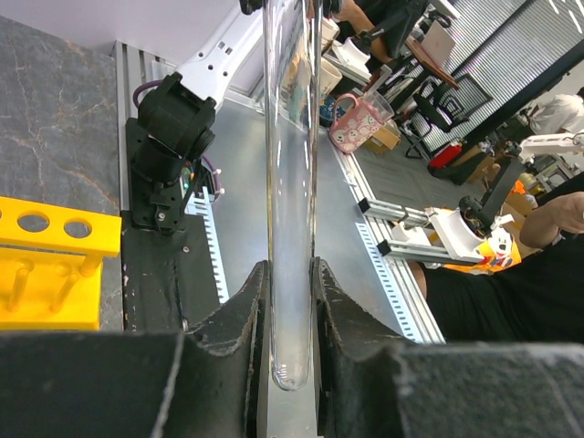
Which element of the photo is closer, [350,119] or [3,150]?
[3,150]

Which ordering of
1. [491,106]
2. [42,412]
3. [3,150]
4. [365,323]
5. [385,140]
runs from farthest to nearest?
[491,106]
[385,140]
[3,150]
[365,323]
[42,412]

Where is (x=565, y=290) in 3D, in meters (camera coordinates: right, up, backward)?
(0.683, -0.179, -0.903)

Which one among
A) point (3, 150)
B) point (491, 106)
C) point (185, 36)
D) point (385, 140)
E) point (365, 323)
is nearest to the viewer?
point (365, 323)

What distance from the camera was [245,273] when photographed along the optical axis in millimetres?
510

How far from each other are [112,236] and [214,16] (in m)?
0.53

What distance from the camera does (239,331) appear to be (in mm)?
76

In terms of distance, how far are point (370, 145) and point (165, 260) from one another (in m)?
3.14

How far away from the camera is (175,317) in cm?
41.0

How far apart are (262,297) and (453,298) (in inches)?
37.48

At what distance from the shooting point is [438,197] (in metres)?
3.71

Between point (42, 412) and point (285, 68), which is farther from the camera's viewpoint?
point (285, 68)

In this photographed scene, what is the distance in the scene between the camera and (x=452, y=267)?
1.02 m

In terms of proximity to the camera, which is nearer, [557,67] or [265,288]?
[265,288]

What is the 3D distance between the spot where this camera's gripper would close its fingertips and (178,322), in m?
0.31

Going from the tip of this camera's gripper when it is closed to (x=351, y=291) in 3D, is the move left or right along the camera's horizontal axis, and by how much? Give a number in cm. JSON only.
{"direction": "right", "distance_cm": 9.7}

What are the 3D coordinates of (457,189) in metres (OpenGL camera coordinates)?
(1.929, 0.375, -4.293)

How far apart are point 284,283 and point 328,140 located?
849 millimetres

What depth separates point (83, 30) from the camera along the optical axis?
598mm

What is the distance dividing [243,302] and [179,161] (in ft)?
1.35

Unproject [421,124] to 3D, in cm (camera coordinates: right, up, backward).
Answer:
(144.9, 112.4, -418.1)

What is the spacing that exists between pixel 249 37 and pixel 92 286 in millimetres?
331

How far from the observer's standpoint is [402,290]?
72.4 centimetres

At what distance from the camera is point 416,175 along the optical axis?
371.3 centimetres

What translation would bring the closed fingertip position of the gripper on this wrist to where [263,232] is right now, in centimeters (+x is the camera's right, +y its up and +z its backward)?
(-5.4, 0.0, -43.2)

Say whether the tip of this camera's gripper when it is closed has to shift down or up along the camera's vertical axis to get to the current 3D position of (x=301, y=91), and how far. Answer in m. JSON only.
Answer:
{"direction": "up", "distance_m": 0.063}

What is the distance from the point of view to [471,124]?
4.01 m
